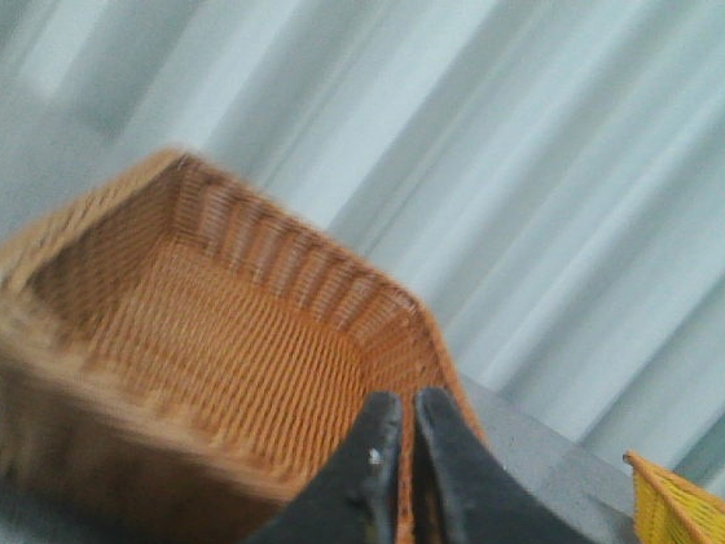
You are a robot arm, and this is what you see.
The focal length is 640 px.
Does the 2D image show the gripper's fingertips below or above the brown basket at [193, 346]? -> below
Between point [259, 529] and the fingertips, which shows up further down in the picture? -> point [259, 529]
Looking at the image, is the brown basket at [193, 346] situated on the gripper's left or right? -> left
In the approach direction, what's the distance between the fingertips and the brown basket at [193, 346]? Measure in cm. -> 24.1
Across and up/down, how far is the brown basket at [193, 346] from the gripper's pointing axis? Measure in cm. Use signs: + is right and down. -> -12.0, 9.2
